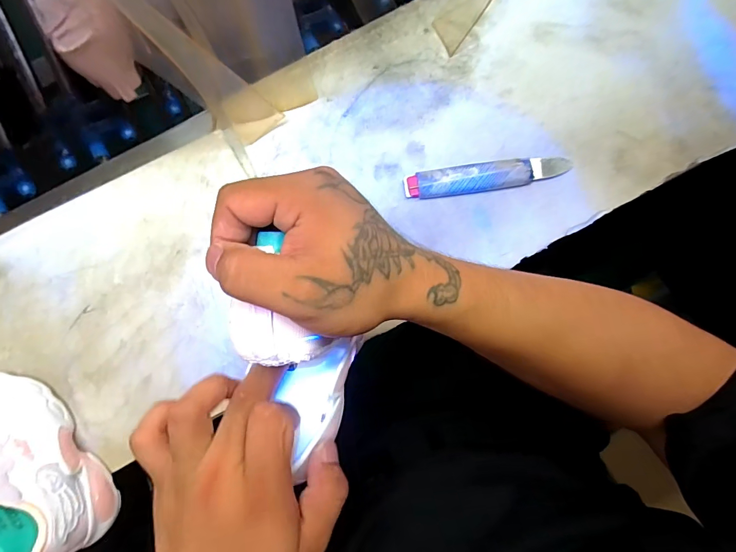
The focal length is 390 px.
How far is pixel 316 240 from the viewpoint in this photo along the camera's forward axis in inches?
7.48

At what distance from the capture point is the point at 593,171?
1.294ft

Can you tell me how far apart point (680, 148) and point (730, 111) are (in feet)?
0.23

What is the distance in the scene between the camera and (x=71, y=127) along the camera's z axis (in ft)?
1.52

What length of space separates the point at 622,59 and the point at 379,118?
254 millimetres

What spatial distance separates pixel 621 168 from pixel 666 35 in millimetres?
140

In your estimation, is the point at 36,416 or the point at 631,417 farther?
the point at 36,416

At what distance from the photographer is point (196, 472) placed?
221 mm

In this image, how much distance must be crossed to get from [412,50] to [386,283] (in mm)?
316

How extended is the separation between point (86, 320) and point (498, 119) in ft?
1.54

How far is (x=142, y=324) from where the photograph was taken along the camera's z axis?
0.40 meters

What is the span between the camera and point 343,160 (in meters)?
0.40

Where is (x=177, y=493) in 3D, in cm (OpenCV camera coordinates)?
(-11.0, 12.5, 22.4)

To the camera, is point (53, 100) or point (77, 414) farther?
point (53, 100)

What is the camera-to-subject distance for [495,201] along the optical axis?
39.6cm

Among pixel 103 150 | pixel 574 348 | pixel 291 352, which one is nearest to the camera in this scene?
pixel 291 352

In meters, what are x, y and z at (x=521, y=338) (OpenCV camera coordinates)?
(0.094, 0.038, 0.238)

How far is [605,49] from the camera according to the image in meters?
0.40

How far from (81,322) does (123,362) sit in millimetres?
60

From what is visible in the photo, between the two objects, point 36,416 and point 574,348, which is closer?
point 574,348

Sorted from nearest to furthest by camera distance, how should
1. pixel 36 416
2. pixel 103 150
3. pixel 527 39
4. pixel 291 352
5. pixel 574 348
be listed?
pixel 291 352 < pixel 574 348 < pixel 36 416 < pixel 527 39 < pixel 103 150

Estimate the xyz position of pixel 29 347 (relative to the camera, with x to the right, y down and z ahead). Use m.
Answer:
(-0.349, 0.073, 0.401)

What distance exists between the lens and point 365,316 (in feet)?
0.68
